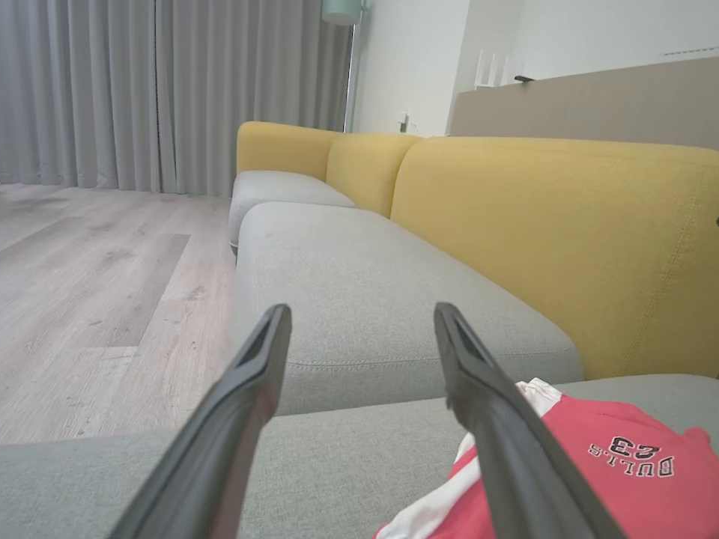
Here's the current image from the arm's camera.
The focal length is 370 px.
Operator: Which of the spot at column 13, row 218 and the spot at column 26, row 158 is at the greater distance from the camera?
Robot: the spot at column 26, row 158
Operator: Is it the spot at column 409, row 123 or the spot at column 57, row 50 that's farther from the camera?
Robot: the spot at column 57, row 50
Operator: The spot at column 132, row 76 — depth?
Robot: ~2.8 m
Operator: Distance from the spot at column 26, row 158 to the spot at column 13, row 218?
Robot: ~1.2 m
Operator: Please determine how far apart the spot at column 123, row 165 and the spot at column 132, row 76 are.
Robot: ~0.7 m
